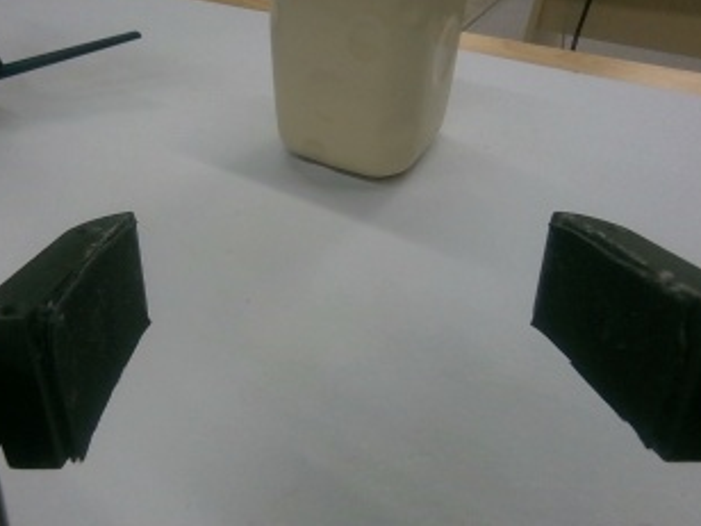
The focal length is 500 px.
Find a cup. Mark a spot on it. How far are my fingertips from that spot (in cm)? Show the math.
Where the fingertips would meet: pixel (345, 281), depth ≈ 11.2 cm
Cup: pixel (365, 33), depth ≈ 21.4 cm
Ahead = object depth - fingertip depth = 21.4 - 11.2 = 10.2 cm
Right of the fingertips ≈ 1.7 cm
Down from the fingertips ≈ -10.2 cm
Straight-line distance = √(ahead² + right² + down²) = √(10.2² + 1.7² + (-10.2)²) = 14.5 cm
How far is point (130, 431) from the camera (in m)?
0.168
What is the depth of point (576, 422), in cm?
16.5
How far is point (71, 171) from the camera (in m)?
0.285
